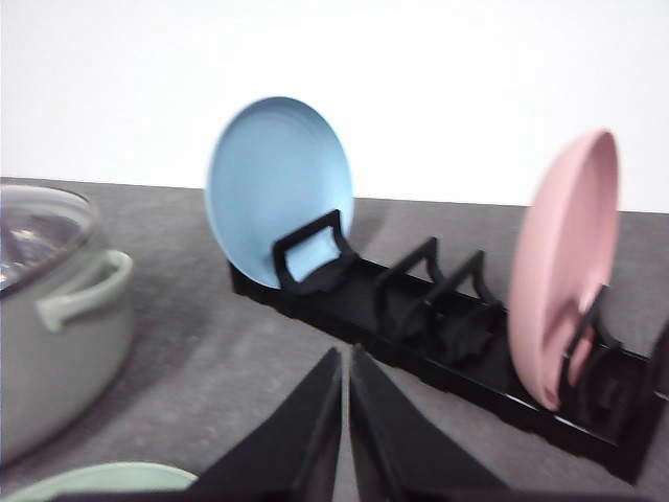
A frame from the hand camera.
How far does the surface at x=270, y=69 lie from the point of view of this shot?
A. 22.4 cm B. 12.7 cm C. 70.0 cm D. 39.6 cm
C
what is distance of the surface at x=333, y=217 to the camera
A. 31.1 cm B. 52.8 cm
B
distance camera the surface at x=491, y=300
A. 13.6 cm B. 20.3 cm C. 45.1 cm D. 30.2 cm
C
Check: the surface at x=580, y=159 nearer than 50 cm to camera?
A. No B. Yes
B
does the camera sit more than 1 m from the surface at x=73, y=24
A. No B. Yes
A
